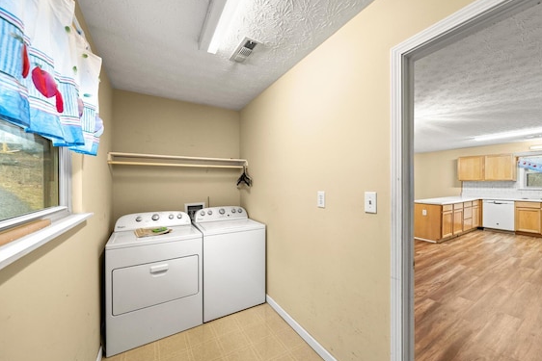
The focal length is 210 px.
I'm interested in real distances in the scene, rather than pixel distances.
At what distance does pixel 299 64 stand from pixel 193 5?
91cm

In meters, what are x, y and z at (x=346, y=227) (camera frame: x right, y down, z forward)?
(0.52, 0.33, 1.44)

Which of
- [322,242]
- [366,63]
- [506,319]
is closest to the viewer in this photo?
[366,63]

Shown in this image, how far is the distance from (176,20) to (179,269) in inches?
74.9

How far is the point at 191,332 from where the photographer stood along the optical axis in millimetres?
1912

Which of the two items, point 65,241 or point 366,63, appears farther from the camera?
point 366,63

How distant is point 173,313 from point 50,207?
1.34m

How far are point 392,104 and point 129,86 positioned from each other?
2.54 m

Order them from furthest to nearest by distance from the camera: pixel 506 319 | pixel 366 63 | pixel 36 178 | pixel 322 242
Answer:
pixel 506 319
pixel 322 242
pixel 366 63
pixel 36 178

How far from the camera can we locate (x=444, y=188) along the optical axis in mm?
6444

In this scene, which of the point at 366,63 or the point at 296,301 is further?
the point at 296,301

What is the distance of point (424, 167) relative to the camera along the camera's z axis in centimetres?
691

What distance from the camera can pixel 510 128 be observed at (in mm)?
3878

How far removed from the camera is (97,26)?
1.48 m

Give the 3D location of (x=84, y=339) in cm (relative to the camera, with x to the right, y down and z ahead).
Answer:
(-111, 95, 128)

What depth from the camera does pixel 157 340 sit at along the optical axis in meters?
1.82

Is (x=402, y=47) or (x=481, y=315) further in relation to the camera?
(x=481, y=315)

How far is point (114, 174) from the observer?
2399 mm

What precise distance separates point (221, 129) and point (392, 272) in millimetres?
2565

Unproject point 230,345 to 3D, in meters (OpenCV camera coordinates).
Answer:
(-0.33, 1.36, 1.74)

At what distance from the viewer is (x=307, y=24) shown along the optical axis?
4.69ft

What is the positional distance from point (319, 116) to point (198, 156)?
1.75 m

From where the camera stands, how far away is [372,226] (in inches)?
49.6
